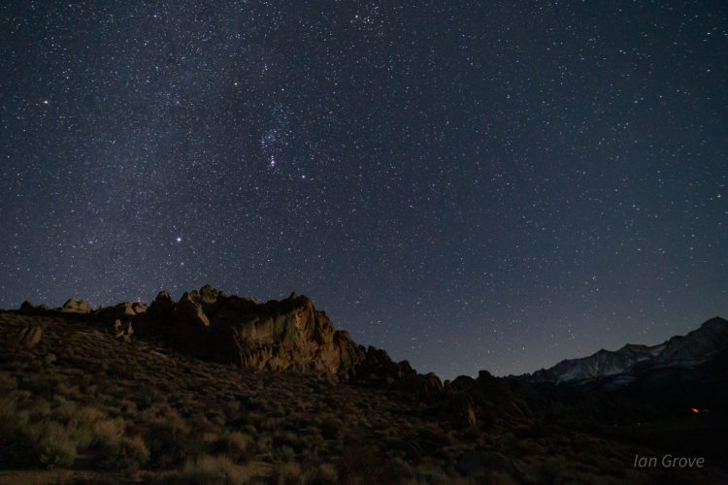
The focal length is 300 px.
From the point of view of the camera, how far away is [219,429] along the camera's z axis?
9.99 metres

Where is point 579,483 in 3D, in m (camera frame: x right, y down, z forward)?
(6.73, 7.55, 9.48)

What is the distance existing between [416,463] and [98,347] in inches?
1042

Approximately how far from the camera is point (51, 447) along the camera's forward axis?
18.4 ft

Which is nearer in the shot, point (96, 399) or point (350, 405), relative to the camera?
point (96, 399)

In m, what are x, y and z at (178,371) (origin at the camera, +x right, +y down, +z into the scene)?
(-14.70, 10.17, 23.95)

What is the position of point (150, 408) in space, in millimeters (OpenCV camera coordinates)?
(-7981, 6236, 11344)

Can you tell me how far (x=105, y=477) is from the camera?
5.21 metres

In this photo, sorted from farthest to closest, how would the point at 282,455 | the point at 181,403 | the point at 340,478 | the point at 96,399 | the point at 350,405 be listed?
1. the point at 350,405
2. the point at 181,403
3. the point at 96,399
4. the point at 282,455
5. the point at 340,478

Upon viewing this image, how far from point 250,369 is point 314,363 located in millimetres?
10792

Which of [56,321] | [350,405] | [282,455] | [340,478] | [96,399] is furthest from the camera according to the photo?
[56,321]

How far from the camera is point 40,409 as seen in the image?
7953 millimetres

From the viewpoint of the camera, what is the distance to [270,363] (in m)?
35.7

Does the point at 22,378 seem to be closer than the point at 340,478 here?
No

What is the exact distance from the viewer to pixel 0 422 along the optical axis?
621cm

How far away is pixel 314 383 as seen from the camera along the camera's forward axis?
3338 cm

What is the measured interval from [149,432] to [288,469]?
4.24 metres

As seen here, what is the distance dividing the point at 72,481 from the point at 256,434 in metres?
6.61

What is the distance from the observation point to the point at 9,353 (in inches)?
654

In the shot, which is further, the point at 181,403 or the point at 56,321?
the point at 56,321

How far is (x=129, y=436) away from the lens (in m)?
7.55

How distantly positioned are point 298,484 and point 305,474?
1.61 feet

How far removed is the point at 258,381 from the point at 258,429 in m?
16.4
